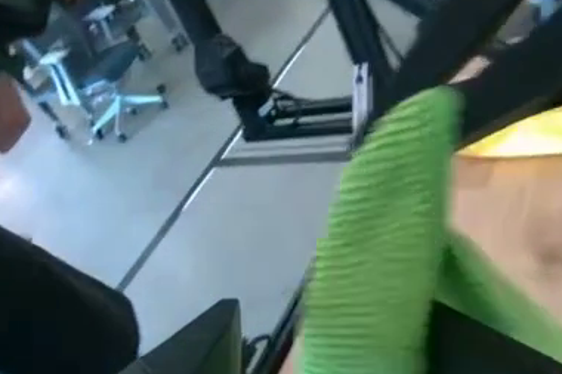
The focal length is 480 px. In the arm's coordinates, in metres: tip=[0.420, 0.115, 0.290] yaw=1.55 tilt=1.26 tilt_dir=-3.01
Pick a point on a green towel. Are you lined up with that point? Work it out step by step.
Green towel: pixel (413, 170)
Spot straight below the gripper: (335, 322)
Error right in the image: about 0.027 m
Error up in the image: about 0.008 m
Image right, in the arm's axes = (cos(yaw), sin(yaw)) = (cos(1.55), sin(1.55)) = (0.021, 1.000)
Image up, in the arm's axes = (-sin(yaw), cos(yaw)) = (-1.000, 0.021)
Move = error right * image right + error up * image up = 0.027 * (0.021, 1.000) + 0.008 * (-1.000, 0.021) = (-0.007, 0.027) m
New position = tip + move = (0.420, 0.115) + (-0.007, 0.027) = (0.413, 0.142) m
Length of the move = sqrt((-0.007)^2 + 0.027^2) = 0.028 m
Lined up (within 0.02 m)? 0.028 >= 0.02, so no
